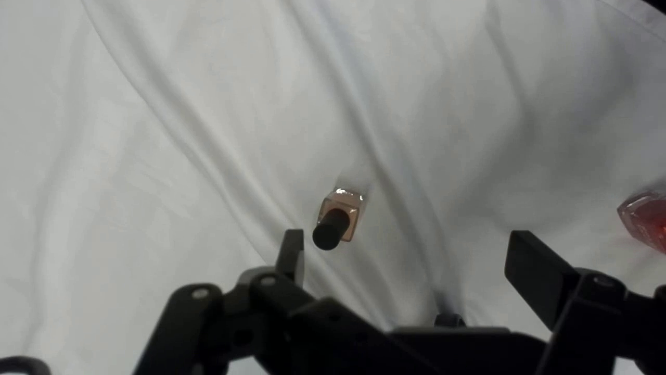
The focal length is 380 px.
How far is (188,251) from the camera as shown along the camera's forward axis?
340 mm

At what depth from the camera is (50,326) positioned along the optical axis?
38.2cm

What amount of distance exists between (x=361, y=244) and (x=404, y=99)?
117mm

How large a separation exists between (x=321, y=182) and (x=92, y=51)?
22.4cm

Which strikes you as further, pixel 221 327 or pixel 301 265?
pixel 301 265

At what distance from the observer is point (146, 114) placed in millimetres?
325

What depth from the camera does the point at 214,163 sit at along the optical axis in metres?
0.32

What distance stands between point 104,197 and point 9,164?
0.338 feet

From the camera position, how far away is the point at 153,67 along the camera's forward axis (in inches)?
12.28

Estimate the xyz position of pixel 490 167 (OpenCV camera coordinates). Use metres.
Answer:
(0.114, -0.016, 0.281)

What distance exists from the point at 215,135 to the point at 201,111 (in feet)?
0.07

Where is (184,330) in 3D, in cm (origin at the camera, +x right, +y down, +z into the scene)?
(-3.6, 3.4, 9.2)

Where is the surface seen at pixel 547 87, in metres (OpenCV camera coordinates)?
(0.146, -0.071, 0.264)

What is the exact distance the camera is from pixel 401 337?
0.313 ft

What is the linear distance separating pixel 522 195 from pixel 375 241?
114mm

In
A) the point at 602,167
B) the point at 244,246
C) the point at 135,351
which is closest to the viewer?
the point at 602,167

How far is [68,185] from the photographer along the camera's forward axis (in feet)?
1.15

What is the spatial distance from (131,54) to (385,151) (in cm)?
22.3

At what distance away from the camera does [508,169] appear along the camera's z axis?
27.9cm

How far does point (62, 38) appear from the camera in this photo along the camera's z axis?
1.070ft

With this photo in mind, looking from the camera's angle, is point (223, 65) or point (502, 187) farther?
point (223, 65)

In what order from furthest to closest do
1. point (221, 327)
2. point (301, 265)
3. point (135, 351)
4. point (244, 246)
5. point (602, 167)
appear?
1. point (135, 351)
2. point (244, 246)
3. point (602, 167)
4. point (301, 265)
5. point (221, 327)
